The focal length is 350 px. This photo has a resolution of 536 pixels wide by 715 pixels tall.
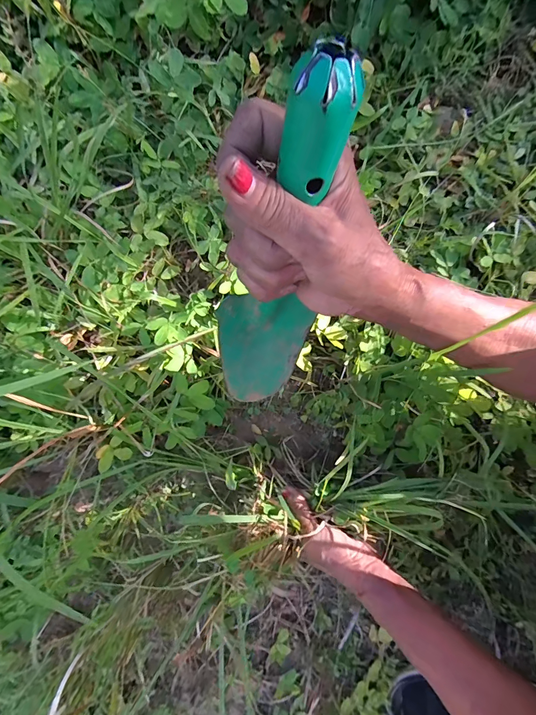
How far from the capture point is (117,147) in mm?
381

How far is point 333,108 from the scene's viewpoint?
12.2 cm

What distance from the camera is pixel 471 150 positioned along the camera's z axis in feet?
1.29

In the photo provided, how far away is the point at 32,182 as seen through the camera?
375 mm

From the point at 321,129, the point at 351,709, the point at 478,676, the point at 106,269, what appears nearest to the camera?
the point at 321,129

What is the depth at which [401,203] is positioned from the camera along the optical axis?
1.297 feet

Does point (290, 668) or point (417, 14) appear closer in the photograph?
point (417, 14)

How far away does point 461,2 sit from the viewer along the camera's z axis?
36.5cm

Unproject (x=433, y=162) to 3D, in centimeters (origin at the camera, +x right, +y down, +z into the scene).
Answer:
(18.3, -21.6, 39.1)

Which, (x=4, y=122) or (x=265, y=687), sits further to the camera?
(x=265, y=687)

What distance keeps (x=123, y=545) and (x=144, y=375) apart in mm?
185

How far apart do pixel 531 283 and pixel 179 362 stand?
0.39 m

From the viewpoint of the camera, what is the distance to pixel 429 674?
273 millimetres

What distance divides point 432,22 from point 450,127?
110 millimetres

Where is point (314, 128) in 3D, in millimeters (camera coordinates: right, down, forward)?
(17, -83, 129)

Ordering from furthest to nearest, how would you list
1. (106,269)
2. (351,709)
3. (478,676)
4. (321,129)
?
(351,709)
(106,269)
(478,676)
(321,129)

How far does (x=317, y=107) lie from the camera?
4.82 inches

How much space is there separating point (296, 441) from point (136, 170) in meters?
0.35

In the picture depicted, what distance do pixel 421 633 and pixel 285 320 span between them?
0.911ft

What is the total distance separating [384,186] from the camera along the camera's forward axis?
39.4 cm

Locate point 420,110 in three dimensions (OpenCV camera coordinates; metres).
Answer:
(0.174, -0.280, 0.400)

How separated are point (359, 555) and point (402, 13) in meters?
0.56

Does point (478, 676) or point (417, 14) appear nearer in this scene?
point (478, 676)
